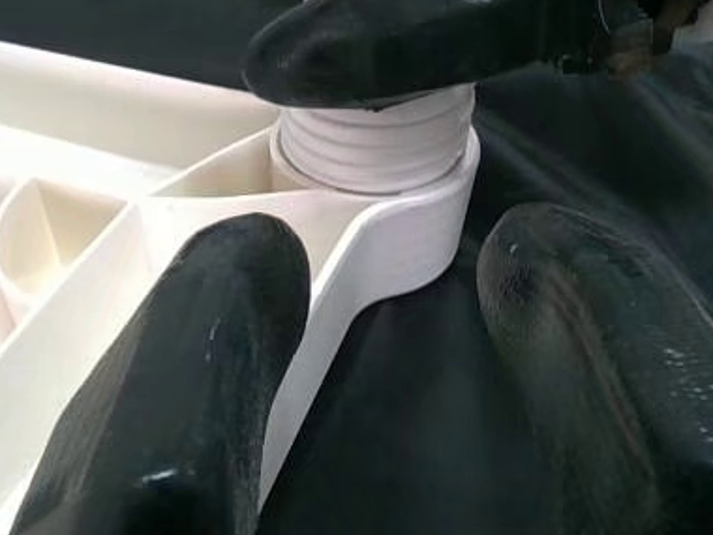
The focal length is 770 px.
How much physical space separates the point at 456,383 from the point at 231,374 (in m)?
0.124

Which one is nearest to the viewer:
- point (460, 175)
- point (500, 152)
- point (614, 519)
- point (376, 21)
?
point (614, 519)

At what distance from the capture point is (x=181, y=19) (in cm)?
28.7

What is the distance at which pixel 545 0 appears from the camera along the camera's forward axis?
0.477ft

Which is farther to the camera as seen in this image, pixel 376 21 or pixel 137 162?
pixel 137 162

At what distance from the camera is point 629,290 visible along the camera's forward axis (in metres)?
0.071

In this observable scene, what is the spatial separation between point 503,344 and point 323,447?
80mm

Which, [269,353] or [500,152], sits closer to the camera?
[269,353]

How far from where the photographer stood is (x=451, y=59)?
0.149 m

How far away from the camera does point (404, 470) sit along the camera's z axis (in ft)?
0.550

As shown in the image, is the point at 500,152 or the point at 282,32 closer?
the point at 282,32

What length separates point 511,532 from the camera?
15.9 cm

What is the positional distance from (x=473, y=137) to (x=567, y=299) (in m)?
0.125

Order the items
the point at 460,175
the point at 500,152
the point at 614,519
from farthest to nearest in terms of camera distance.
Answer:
the point at 500,152, the point at 460,175, the point at 614,519

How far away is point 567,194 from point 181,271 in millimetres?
172

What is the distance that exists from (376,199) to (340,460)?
58mm

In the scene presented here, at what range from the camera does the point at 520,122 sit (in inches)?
9.89

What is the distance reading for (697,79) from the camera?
0.891ft

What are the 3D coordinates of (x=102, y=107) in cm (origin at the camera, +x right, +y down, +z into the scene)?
(-7.4, -4.6, 21.9)

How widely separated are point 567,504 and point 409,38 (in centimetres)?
9.5

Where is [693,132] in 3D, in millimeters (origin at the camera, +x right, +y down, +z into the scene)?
(107, -43, 249)

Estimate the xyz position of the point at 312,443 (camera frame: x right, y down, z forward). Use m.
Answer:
(-0.010, 0.037, 0.169)

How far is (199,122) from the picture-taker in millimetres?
214
